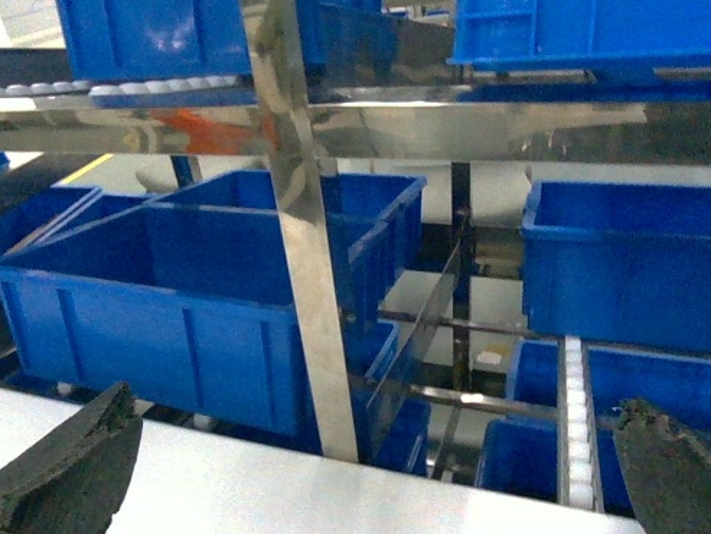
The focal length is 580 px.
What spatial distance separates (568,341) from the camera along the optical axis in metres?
0.871

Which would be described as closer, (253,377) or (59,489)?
(59,489)

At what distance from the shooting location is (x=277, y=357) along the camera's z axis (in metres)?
0.612

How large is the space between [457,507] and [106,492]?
475mm

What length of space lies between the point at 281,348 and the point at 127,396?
1.706 ft

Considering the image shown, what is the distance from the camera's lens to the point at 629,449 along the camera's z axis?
99 millimetres

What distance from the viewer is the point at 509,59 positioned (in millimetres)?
339

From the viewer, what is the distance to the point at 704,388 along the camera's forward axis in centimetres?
116.2

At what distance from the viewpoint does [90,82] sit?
0.766 meters

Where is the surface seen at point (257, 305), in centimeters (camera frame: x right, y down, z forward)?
(-10.2, 4.0, 59.4)

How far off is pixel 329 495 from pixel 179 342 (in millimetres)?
248

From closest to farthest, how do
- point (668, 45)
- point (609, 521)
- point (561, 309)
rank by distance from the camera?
point (668, 45)
point (609, 521)
point (561, 309)

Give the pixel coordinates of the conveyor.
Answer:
(176, 136)

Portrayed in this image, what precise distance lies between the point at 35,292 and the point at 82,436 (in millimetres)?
729

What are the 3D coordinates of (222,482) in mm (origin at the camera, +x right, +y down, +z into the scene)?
(-128, 208, 547)

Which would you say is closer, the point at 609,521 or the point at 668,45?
the point at 668,45

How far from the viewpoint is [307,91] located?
370 millimetres

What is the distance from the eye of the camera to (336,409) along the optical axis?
52.1cm
